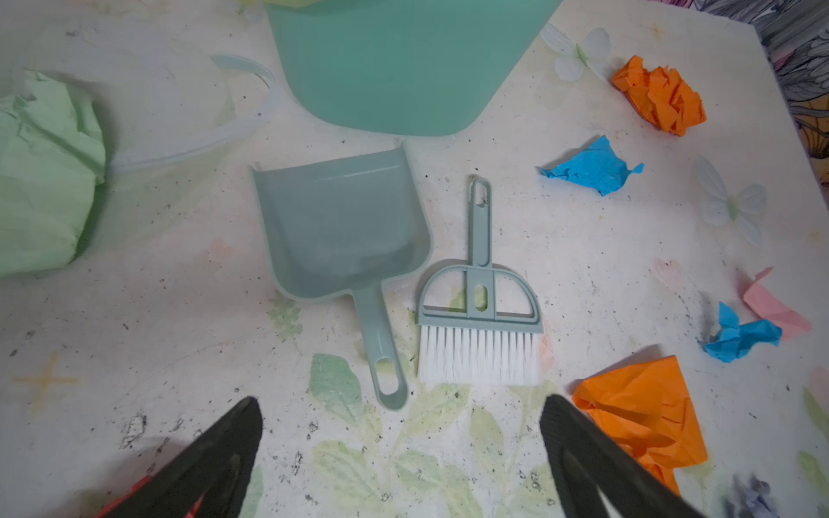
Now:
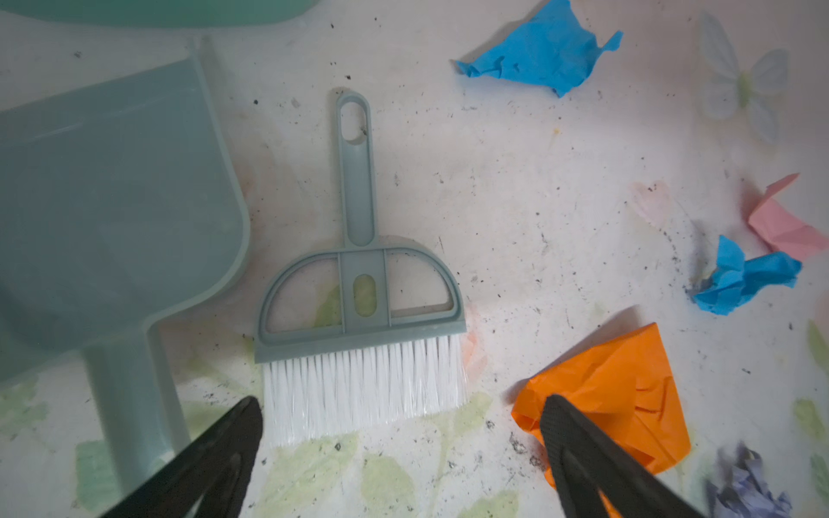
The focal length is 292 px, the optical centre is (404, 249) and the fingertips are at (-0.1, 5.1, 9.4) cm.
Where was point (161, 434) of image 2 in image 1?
[381, 347]
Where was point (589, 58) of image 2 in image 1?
[622, 175]
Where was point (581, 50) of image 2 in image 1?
[617, 170]
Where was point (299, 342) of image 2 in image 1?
[442, 317]
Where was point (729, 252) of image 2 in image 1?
[727, 315]
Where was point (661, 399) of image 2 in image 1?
[682, 414]
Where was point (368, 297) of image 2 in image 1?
[482, 299]
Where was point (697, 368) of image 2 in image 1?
[711, 403]
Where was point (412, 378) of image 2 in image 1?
[507, 358]
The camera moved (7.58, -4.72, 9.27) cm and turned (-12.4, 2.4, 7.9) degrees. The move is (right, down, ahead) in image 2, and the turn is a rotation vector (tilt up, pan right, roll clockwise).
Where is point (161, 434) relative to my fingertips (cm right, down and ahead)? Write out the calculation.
In image 1: (381, 347)
Lens distortion: small
Corrected for the turn = (381, 347) rotated by (12.4, -2.4, -7.9) degrees = (379, 284)
Shift in x = 379 - 161 = 218 px
Pixels from centre = 379 - 404 = -25 px
Depth = (focal length × move right - pixels from centre × move ahead) / shift = (292 × 7.58 - (-25) × 9.27) / 218 = (2213.36 - (-231.75)) / 218 = 2445.11 / 218 = 11.2 cm
Right of the camera ≈ -9.3 cm
Down from the camera ≈ 6.6 cm
Offset = (right, down, depth) - fingertips = (-9.3, 6.6, 11.2) - (-0.1, 5.1, 9.4) = (-9.2, 1.5, 1.8) cm
Between the fingers? no
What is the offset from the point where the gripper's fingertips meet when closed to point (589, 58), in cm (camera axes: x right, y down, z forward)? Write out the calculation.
In image 1: (622, 175)
Lens distortion: small
Corrected for the turn = (622, 175) rotated by (12.4, -2.4, -7.9) degrees = (606, 75)
Shift in x = 606 - 589 = 17 px
Pixels from centre = 606 - 404 = 202 px
Depth = (focal length × move right - pixels from centre × move ahead) / shift = (292 × 7.58 - 202 × 9.27) / 17 = (2213.36 - 1872.54) / 17 = 340.82 / 17 = 20.0 cm
Right of the camera ≈ 12.7 cm
Down from the camera ≈ -12.3 cm
Offset = (right, down, depth) - fingertips = (12.7, -12.3, 20.0) - (-0.1, 5.1, 9.4) = (12.8, -17.4, 10.6) cm
Between the fingers? no
